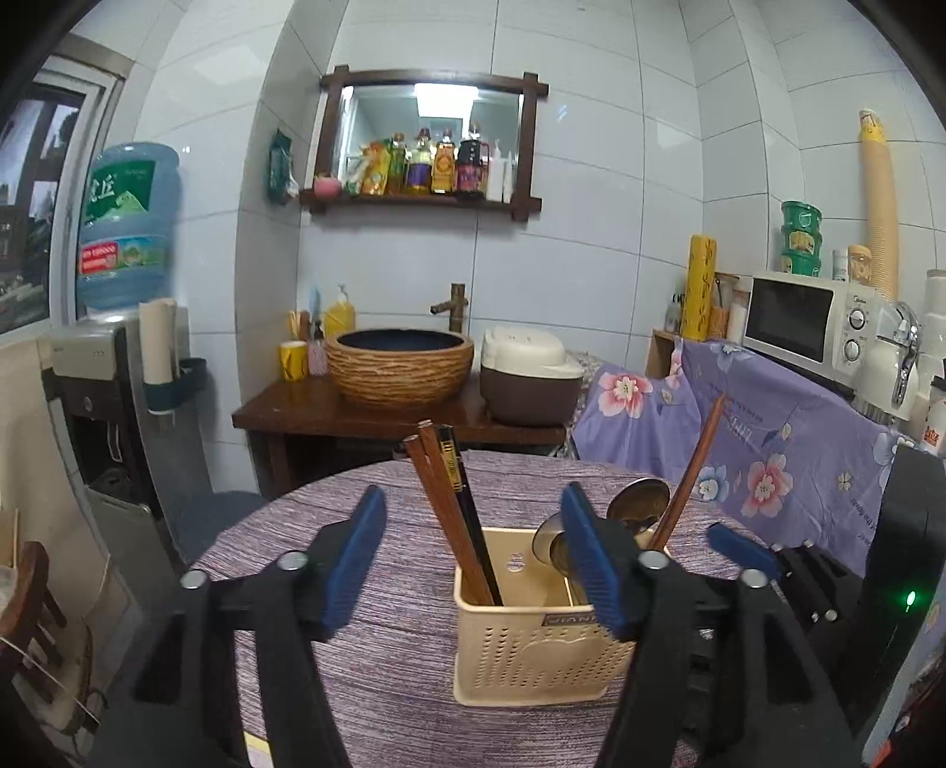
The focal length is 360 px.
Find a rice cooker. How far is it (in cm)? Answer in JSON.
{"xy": [527, 373], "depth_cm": 72.9}
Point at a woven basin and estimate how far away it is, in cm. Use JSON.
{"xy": [399, 367], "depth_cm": 76.1}
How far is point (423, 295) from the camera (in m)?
1.134
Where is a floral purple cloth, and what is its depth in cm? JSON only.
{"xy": [769, 443], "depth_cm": 64.3}
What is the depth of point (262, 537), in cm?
37.7
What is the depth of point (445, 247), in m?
1.091
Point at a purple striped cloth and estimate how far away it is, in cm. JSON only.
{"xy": [385, 680], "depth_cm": 23.4}
